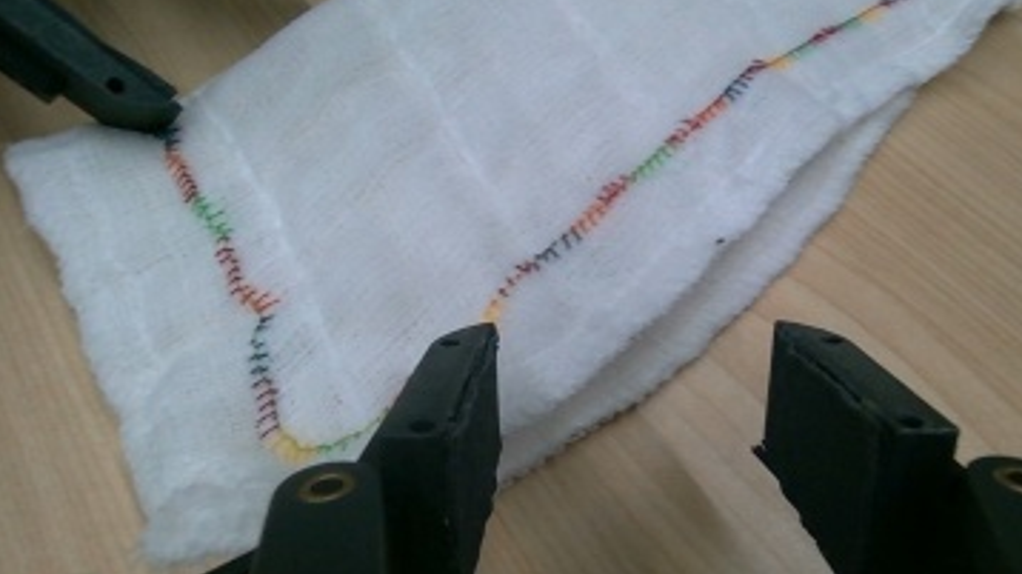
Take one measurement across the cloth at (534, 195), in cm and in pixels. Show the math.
Actual size ≈ 24.6 cm
Edge pixels: (90, 354), (974, 38)
Size in the image = sqrt((974 - 90)^2 + (354 - 38)^2) = 939 px
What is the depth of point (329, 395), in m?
0.102
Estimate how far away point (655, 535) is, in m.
0.120
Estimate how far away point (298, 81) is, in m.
0.146
